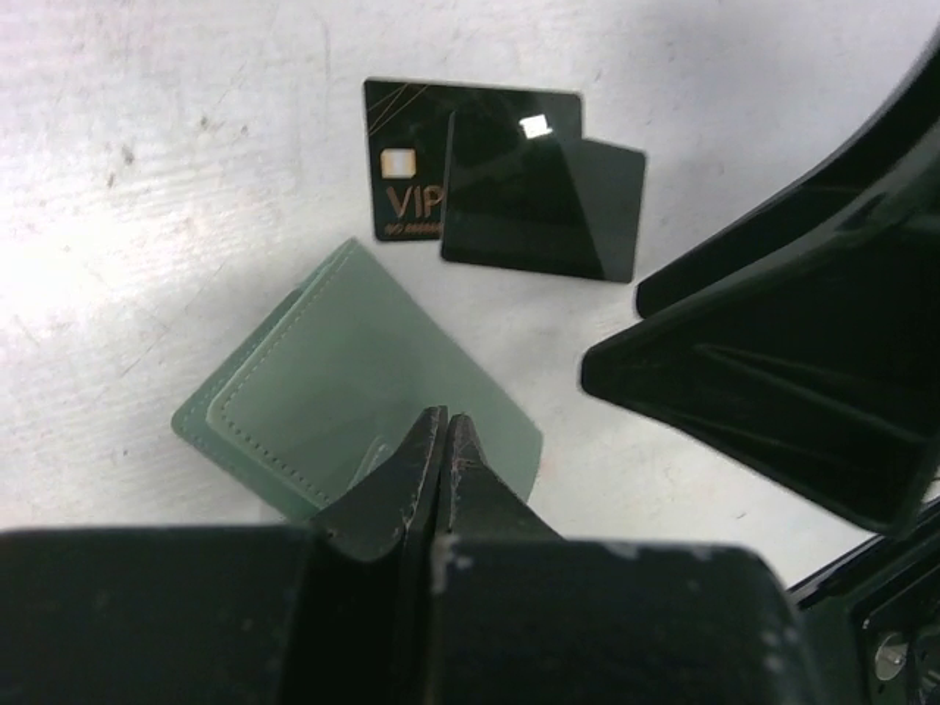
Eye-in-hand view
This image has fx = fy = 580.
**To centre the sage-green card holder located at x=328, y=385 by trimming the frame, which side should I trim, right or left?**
Right

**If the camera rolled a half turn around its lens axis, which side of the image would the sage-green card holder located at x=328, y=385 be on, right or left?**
Right

